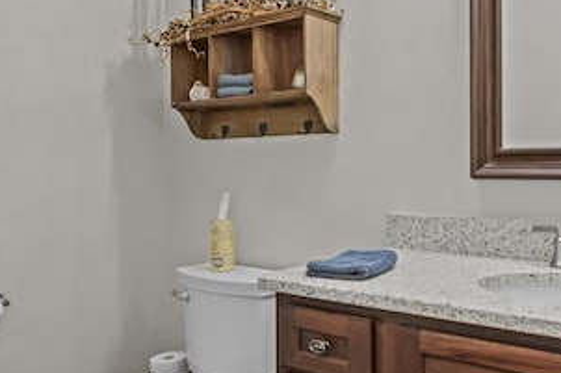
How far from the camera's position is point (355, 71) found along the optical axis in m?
1.81

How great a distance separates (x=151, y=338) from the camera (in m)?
2.49

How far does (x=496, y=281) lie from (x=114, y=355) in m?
1.65

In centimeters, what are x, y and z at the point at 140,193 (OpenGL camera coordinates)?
(-54, -3, -245)

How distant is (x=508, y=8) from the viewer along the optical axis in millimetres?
1446

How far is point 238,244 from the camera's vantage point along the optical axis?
2210 mm

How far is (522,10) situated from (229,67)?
3.43 ft

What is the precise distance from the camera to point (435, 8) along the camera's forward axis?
1.59 metres

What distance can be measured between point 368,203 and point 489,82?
0.54m

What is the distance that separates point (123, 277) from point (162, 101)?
74 centimetres

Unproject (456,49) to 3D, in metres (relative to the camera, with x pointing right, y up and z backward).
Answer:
(0.50, 0.39, -1.55)

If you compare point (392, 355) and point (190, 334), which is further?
point (190, 334)

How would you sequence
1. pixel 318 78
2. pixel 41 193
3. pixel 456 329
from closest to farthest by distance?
pixel 456 329, pixel 318 78, pixel 41 193

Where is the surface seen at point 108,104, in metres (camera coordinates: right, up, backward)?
(-0.64, 0.32, -2.36)

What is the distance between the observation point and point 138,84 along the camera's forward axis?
8.06 ft

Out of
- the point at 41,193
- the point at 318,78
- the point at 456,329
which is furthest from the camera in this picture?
the point at 41,193

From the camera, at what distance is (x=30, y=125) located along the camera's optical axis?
7.11 ft

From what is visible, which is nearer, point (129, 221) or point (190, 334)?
point (190, 334)

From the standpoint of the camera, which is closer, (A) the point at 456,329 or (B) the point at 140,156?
(A) the point at 456,329

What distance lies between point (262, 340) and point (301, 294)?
68 cm

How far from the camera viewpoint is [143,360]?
8.11 ft

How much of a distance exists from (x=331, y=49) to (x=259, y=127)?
42 centimetres

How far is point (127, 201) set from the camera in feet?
7.92
